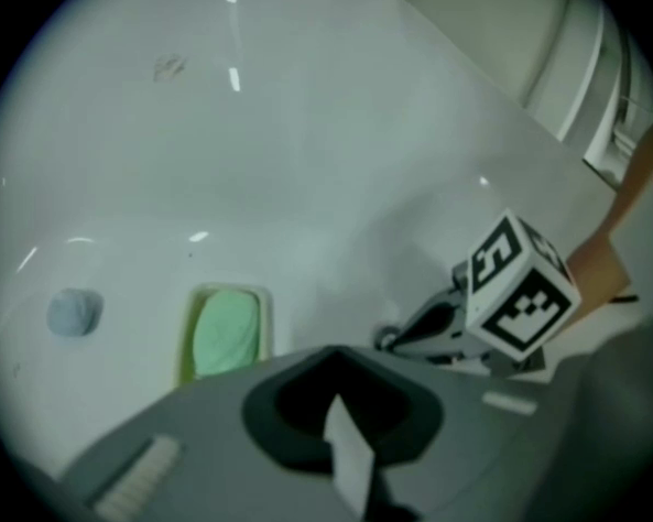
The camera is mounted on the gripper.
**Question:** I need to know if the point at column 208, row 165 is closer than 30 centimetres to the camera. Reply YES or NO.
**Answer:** YES

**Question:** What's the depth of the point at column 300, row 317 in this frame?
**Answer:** 19.4 centimetres

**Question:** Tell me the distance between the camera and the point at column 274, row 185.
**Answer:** 20.7 centimetres

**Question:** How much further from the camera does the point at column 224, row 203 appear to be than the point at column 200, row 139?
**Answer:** 5.3 centimetres

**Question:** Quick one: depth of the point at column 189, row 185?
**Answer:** 16.8 centimetres

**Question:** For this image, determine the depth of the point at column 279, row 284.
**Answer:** 21.1 centimetres

